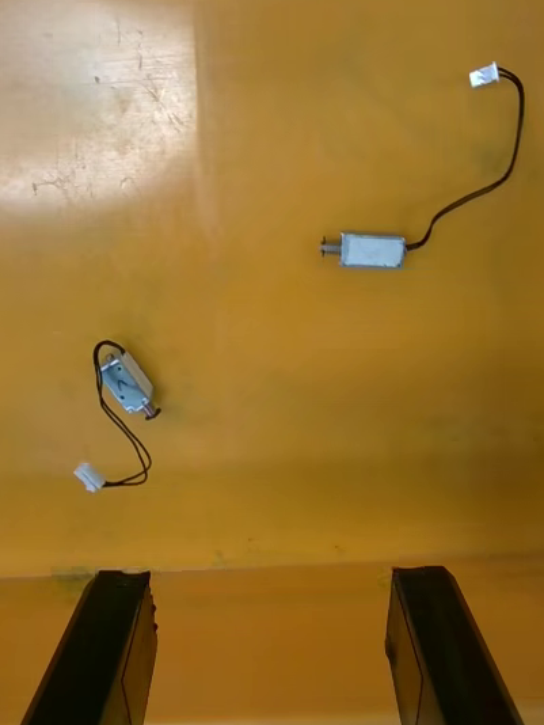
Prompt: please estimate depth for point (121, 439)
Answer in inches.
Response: 8.6 in.

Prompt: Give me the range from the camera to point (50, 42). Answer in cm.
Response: 16.4 cm.

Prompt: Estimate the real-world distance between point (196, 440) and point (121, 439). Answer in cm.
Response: 3.0 cm.

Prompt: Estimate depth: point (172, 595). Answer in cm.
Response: 23.4 cm.

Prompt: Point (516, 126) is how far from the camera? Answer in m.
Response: 0.173 m.

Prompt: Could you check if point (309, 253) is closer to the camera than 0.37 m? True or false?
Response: True.

